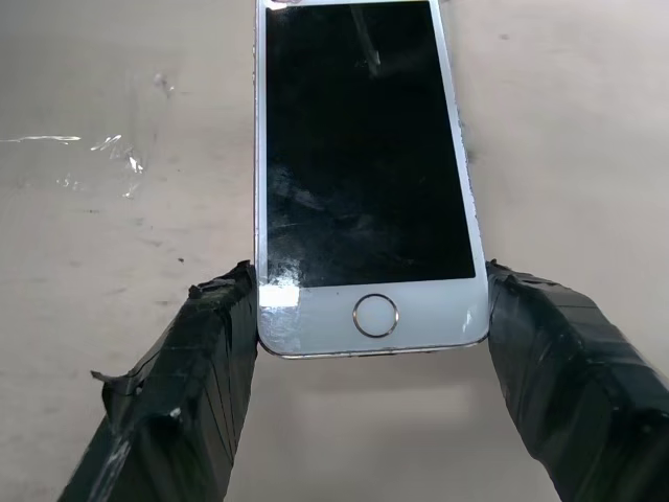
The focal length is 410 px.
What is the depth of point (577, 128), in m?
0.143
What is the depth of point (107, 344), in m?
0.122
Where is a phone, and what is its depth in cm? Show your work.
Pixel: (370, 261)
Edges: (255, 179), (466, 171)
Apparent span = sqrt((466 - 255)^2 + (179 - 171)^2) = 211 px
Actual span ≈ 5.4 cm
Distance = focal length * actual span / apparent span = 410 * 5.4 / 211 = 10.5 cm
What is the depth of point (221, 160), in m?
0.137
